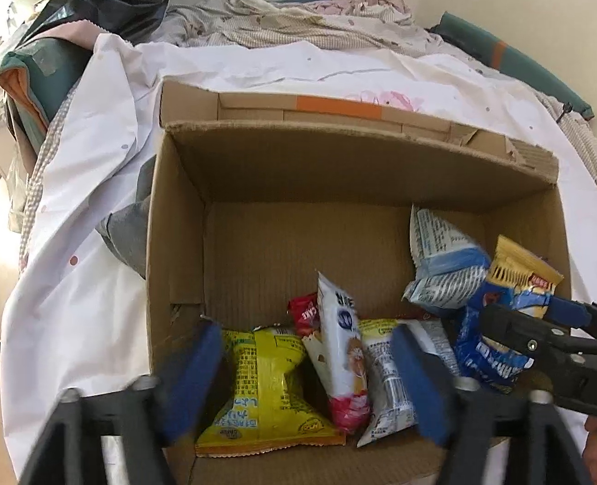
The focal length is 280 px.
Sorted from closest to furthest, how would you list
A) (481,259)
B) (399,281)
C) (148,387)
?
1. (148,387)
2. (481,259)
3. (399,281)

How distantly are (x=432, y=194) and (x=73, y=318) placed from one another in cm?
33.6

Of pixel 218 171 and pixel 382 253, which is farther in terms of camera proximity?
pixel 382 253

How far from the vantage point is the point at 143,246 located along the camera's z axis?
215 millimetres

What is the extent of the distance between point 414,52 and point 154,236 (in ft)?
2.928

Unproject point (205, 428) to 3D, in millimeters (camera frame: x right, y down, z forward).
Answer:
(-54, 106, 131)

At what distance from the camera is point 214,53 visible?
1.706 ft

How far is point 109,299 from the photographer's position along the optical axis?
0.214 meters

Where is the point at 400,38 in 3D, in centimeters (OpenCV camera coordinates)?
(33.1, -67.9, 71.1)

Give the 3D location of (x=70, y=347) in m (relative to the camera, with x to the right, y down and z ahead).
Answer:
(-0.209, 0.093, 0.182)

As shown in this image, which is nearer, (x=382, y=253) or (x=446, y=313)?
(x=446, y=313)

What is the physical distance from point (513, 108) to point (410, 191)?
628 mm

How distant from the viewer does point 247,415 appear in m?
0.129

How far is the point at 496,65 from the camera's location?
0.815 meters

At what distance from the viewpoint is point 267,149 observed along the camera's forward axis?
0.142 meters

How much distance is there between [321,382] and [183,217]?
0.432 ft

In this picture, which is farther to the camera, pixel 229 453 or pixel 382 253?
pixel 382 253

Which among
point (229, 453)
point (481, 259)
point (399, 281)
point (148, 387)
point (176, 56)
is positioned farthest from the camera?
point (176, 56)

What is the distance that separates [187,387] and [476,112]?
0.703m

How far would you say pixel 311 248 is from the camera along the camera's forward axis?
21.8 centimetres

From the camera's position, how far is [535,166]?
18.0 centimetres

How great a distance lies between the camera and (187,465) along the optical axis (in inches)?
4.12

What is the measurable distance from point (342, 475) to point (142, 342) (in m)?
0.182
